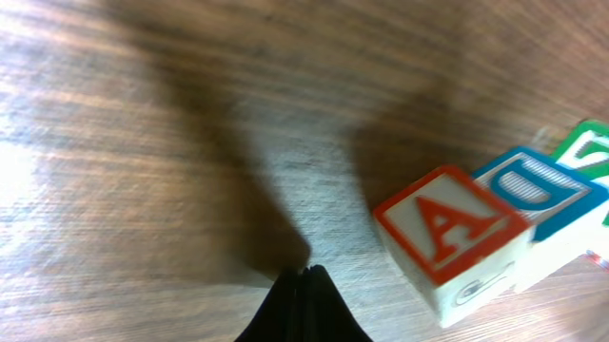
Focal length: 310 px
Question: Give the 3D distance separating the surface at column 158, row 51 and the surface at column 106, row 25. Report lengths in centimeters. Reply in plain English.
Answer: The actual distance between the surface at column 158, row 51 and the surface at column 106, row 25 is close to 0.8 cm.

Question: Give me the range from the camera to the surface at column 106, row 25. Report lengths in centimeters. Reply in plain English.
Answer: The z-distance from the camera to the surface at column 106, row 25 is 4.5 cm.

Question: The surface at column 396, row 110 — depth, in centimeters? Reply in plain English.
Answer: The distance between the lens and the surface at column 396, row 110 is 7.7 cm.

